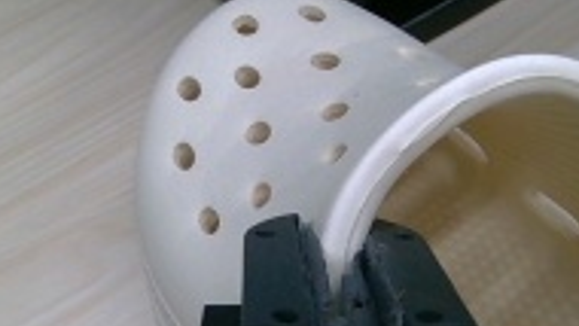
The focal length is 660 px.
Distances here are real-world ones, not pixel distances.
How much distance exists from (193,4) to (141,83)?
0.176 ft

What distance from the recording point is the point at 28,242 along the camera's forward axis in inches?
9.76

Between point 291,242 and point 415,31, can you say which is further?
point 415,31

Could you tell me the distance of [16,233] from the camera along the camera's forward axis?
25.2 centimetres

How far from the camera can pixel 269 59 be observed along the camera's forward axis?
176mm

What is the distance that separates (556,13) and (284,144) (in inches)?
6.55

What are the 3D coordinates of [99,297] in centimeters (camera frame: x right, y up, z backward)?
(-6.6, -4.7, -22.5)

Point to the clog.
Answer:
(483,150)

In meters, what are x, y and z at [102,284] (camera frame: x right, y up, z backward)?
(-0.066, -0.043, -0.229)

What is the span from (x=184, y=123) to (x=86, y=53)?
0.543ft

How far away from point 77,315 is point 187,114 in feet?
0.307

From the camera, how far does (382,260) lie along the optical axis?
9.3 centimetres

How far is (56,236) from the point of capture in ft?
0.812

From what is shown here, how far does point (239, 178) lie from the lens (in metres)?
0.158

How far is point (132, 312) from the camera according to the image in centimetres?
21.9

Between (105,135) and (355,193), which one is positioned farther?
(105,135)

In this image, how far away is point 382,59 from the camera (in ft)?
0.555
